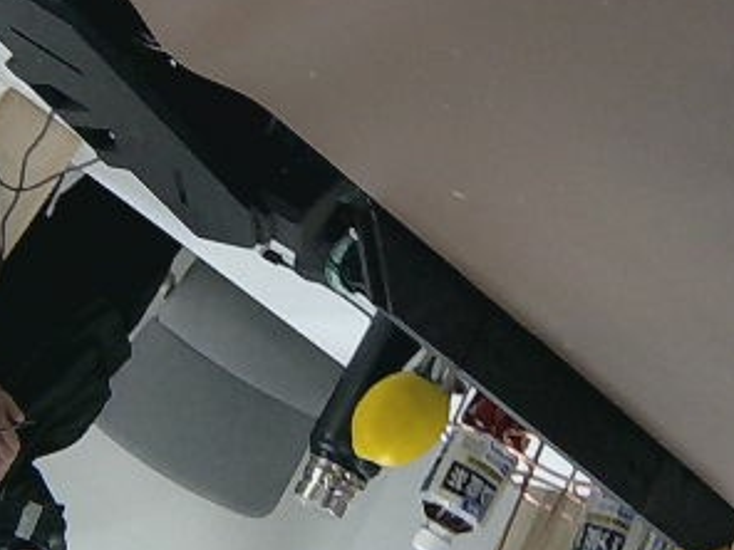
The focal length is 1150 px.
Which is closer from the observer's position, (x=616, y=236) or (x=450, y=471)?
(x=616, y=236)

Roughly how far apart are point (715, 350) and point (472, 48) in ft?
0.819

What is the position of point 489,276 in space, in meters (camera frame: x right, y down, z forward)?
(0.075, 0.001, 0.705)

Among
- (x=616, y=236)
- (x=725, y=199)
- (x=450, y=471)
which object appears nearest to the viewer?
(x=725, y=199)

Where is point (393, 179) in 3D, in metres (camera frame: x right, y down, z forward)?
(0.015, -0.054, 0.652)

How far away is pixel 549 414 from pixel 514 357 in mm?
49

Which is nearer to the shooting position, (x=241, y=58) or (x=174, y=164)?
(x=241, y=58)

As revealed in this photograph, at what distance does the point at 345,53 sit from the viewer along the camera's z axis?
549 millimetres

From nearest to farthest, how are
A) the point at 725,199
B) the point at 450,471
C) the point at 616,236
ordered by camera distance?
the point at 725,199
the point at 616,236
the point at 450,471

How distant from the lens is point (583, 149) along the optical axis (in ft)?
1.712

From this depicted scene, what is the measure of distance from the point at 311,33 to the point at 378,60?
3.6 cm

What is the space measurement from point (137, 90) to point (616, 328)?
309 millimetres

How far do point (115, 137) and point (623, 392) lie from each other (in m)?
0.373

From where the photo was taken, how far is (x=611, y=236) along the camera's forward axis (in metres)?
0.583

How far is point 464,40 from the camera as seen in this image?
0.490 meters

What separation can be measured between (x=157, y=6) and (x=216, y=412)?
6.020 feet

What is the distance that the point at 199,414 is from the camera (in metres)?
2.361

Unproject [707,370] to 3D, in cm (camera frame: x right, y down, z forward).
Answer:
(19.7, 5.5, 66.9)

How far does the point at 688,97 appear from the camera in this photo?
1.475 ft

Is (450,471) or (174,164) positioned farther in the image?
(450,471)

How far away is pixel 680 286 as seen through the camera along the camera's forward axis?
1.944 ft

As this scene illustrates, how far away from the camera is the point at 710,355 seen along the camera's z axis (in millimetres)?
650

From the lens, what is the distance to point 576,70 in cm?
46.9
